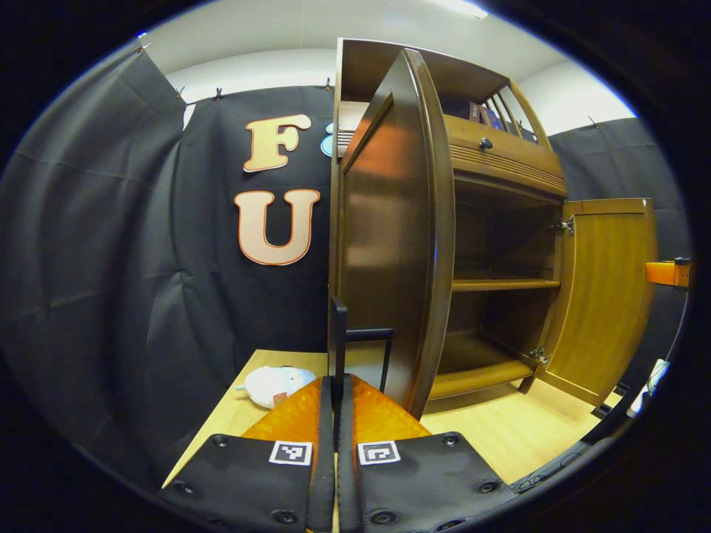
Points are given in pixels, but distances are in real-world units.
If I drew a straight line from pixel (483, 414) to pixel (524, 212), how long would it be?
64.0 cm

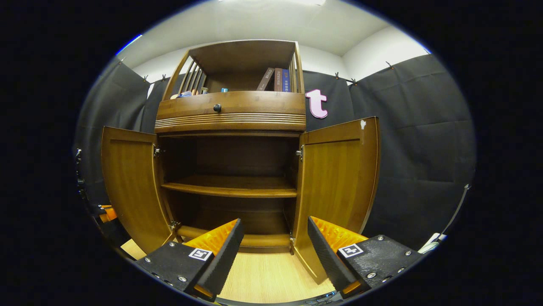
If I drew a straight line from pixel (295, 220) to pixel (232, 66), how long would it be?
104.8 cm

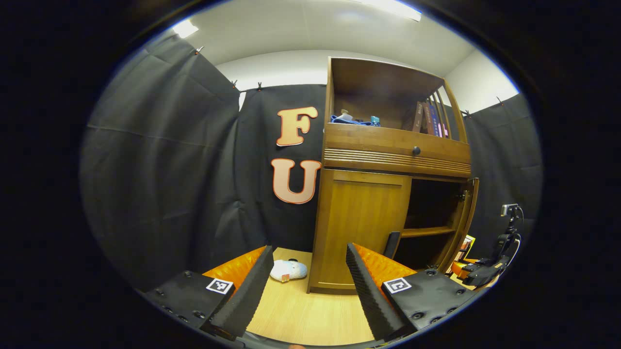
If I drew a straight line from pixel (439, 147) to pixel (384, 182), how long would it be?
20.0 cm

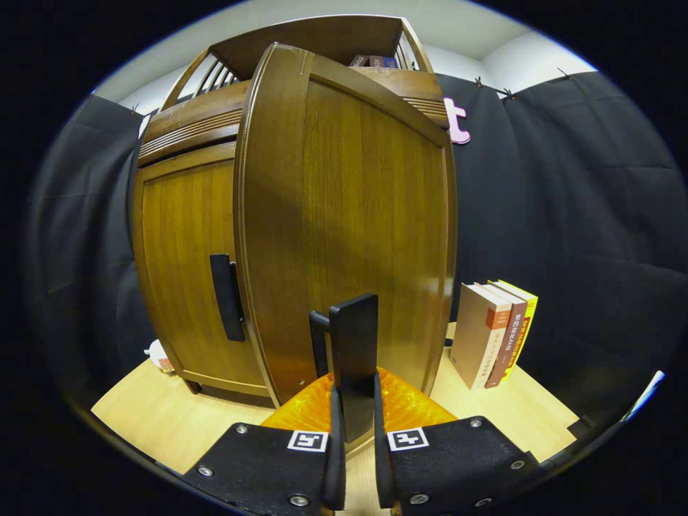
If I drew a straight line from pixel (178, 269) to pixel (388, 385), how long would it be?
36.8 cm

